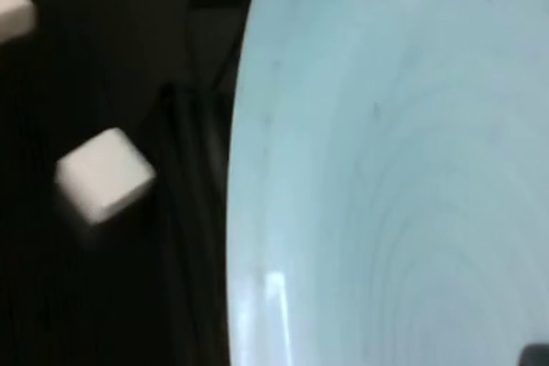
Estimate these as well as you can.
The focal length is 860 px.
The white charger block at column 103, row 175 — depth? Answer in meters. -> approx. 0.453 meters
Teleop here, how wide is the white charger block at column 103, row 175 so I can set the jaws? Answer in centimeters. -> approx. 4.5 centimeters
